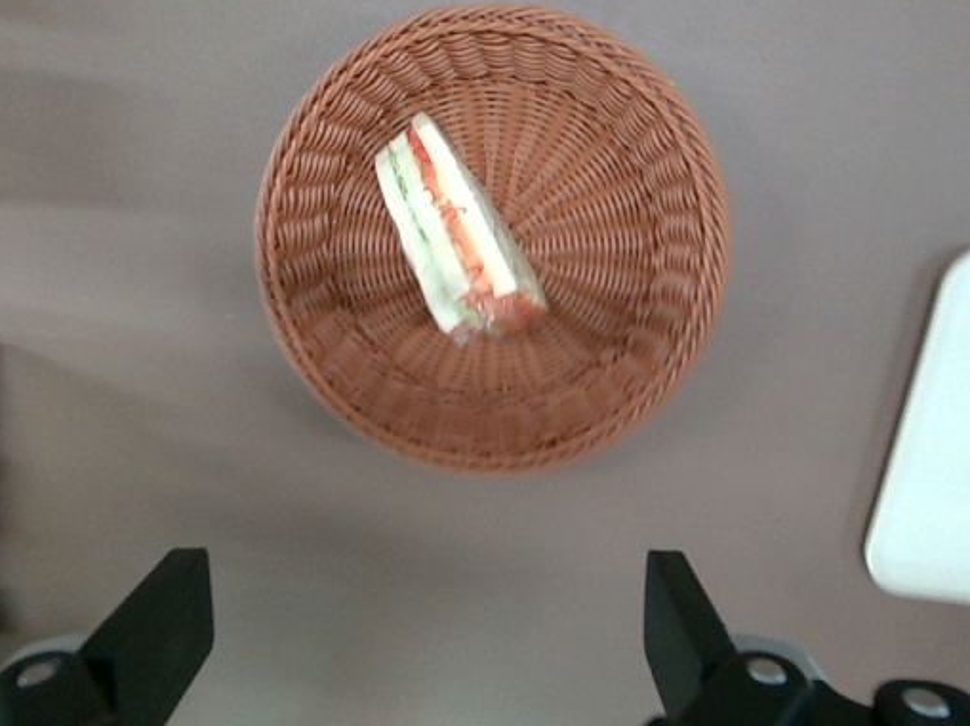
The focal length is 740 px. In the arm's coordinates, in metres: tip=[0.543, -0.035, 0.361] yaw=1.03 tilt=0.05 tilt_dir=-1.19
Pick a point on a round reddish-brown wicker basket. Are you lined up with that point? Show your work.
Round reddish-brown wicker basket: pixel (587, 151)
Where the gripper would land: (477, 330)
Error right in the image ≈ 0.069 m
Error up in the image ≈ 0.095 m
Image right, in the arm's axes = (cos(yaw), sin(yaw)) = (cos(1.03), sin(1.03)) = (0.515, 0.857)
Image up, in the arm's axes = (-sin(yaw), cos(yaw)) = (-0.857, 0.515)
Move = error right × image right + error up × image up = 0.069 × (0.515, 0.857) + 0.095 × (-0.857, 0.515) = (-0.046, 0.108) m
Goal = tip + move = (0.543, -0.035) + (-0.046, 0.108) = (0.497, 0.073) m
Distance to move = √((-0.046)² + 0.108²) = 0.117 m
Lined up (within 0.02 m)? 0.117 ≥ 0.02, so no
